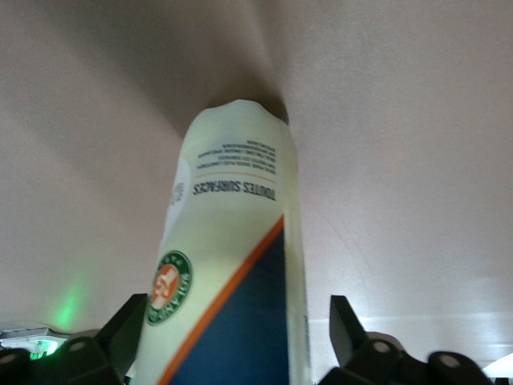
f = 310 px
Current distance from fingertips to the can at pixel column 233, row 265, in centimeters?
5.8 cm
